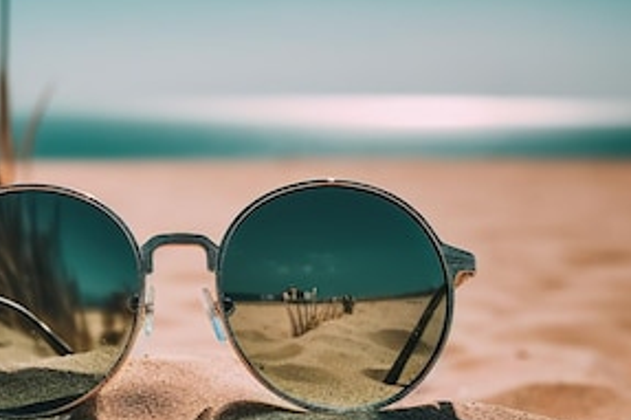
1. What would you say the width of the tinted lens at [335, 295] is? I need it in m.
0.056
2. What distance is the tinted lens at [335, 295] from the camera at? I need it in m.
0.251
3. The sunglasses — depth? I need it in m.
0.248
